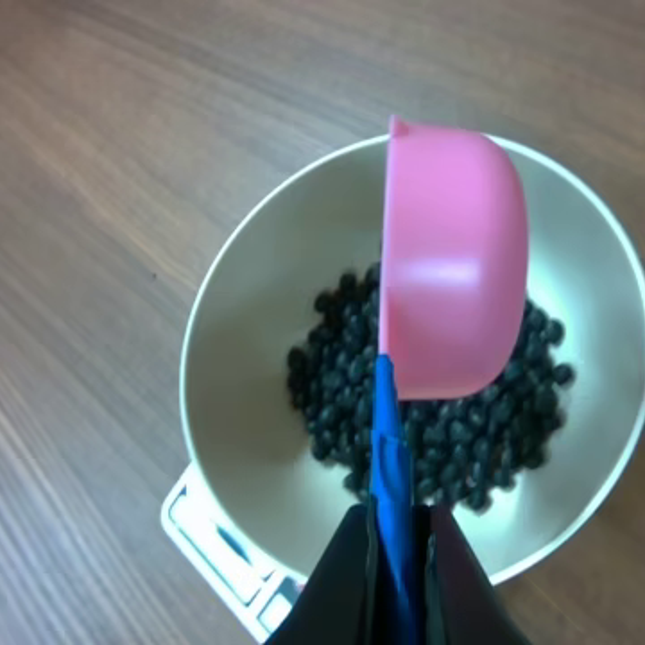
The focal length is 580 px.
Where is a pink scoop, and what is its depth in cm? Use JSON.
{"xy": [454, 253], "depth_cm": 11.8}
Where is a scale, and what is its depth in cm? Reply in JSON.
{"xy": [255, 588], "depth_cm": 27.1}
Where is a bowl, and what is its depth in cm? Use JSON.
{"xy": [307, 235], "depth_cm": 25.2}
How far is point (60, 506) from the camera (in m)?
0.339
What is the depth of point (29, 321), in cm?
39.4
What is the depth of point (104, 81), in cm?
45.7
